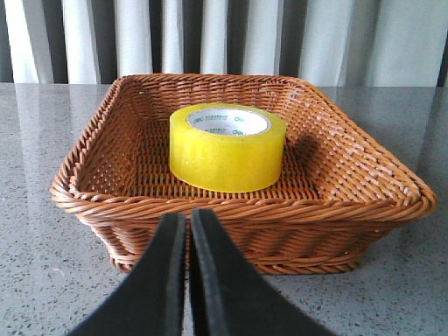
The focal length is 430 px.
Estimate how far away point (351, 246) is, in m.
0.286
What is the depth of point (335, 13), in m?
0.739
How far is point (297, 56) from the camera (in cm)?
80.0
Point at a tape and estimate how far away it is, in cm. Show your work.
Position in the image: (226, 145)
Edge pixels: (170, 147), (283, 147)
Span in the image = 283 - 170 = 113 px
Physical span ≈ 10.3 cm
Distance from the camera = focal length · physical span / span in the image = 430 · 10.3 / 113 = 39.2 cm
